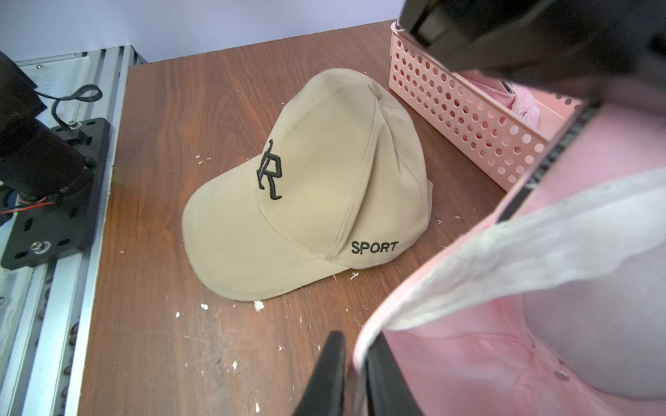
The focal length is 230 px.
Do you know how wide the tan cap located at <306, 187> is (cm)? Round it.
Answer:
~15 cm
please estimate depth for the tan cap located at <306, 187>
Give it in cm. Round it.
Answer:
~21 cm
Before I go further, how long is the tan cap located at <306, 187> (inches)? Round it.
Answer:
~10 in
